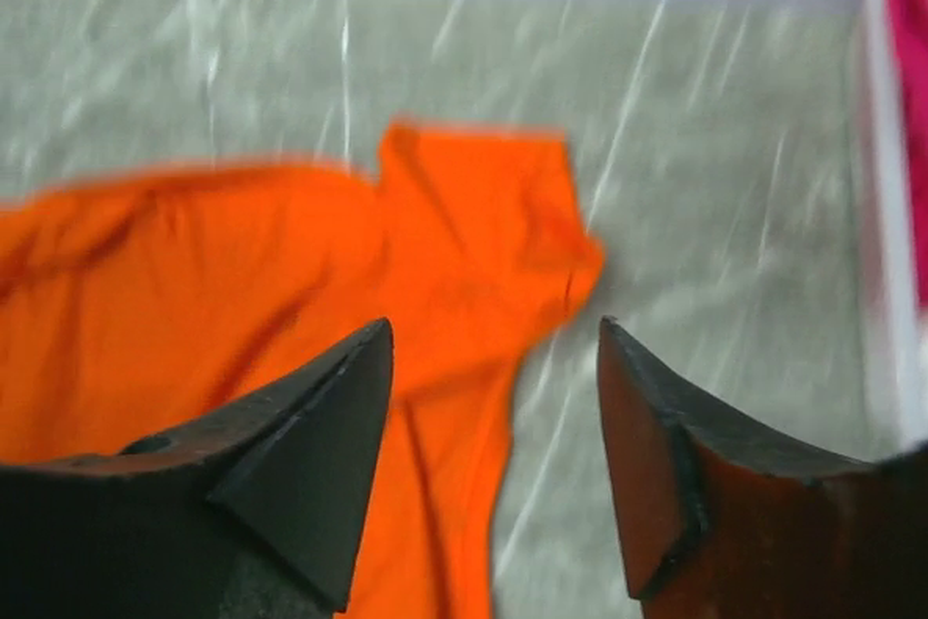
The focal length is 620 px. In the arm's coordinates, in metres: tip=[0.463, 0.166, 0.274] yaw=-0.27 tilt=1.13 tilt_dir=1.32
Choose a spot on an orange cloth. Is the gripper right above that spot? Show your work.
Orange cloth: pixel (165, 292)
Going straight down, the gripper lands at: (522, 393)
Gap right in the image: about -0.241 m
Gap up in the image: about 0.065 m
Image right, in the arm's axes = (cos(yaw), sin(yaw)) = (cos(-0.27), sin(-0.27)) = (0.964, -0.267)
Image up, in the arm's axes = (-sin(yaw), cos(yaw)) = (0.267, 0.964)
Move = gap right * image right + gap up * image up = -0.241 * (0.964, -0.267) + 0.065 * (0.267, 0.964) = (-0.215, 0.127) m
Target = tip + move = (0.463, 0.166) + (-0.215, 0.127) = (0.248, 0.293) m
Distance to move = sqrt((-0.215)^2 + 0.127^2) = 0.250 m
Lined up (within 0.02 m)? 0.250 >= 0.02, so no
